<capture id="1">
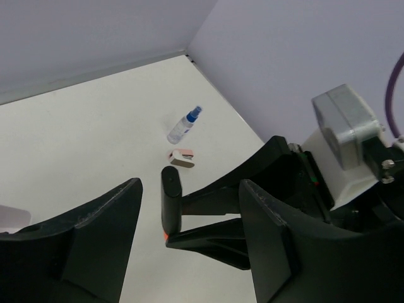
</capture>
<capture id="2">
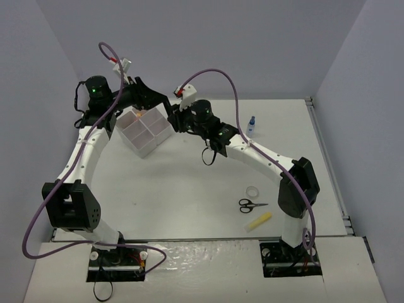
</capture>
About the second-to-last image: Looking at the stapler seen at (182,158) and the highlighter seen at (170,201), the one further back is the stapler.
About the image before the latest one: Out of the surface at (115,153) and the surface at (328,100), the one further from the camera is the surface at (115,153).
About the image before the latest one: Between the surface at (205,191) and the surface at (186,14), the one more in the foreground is the surface at (205,191).
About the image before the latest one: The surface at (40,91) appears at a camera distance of 50.0 cm.
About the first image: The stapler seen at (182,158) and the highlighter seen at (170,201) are 42.5 cm apart.
